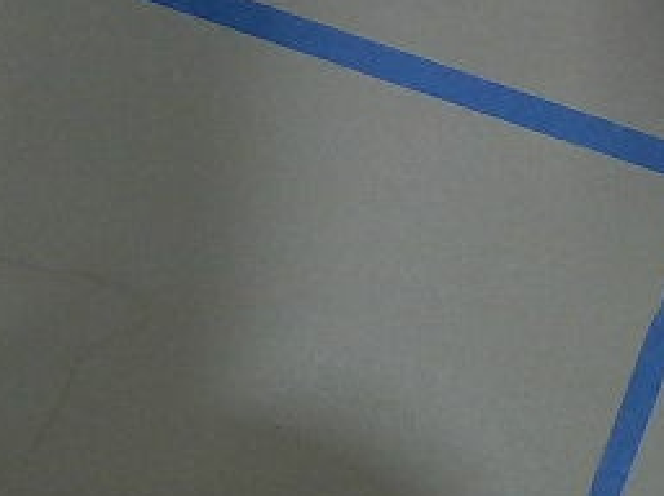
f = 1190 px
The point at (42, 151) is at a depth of 36.0 centimetres.
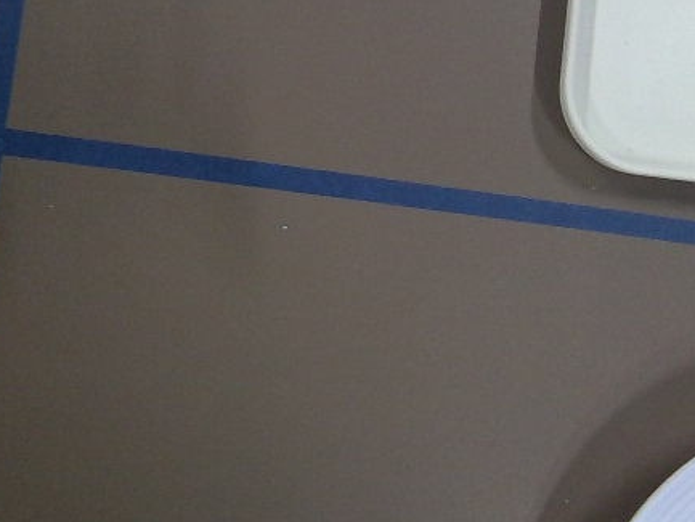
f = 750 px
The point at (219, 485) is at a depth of 28.6 centimetres.
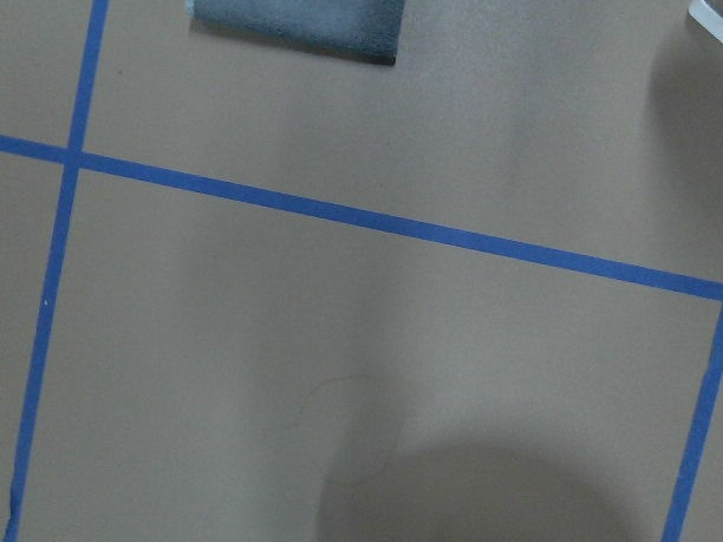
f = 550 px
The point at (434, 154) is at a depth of 31.7 centimetres.
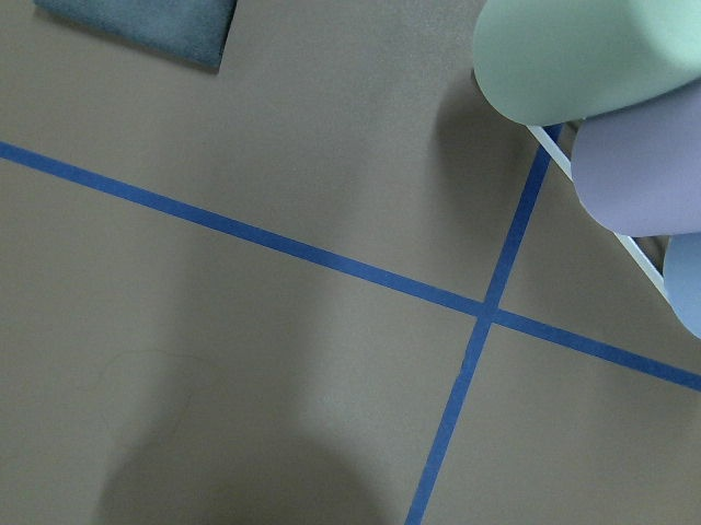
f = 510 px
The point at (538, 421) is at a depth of 33.1 centimetres.
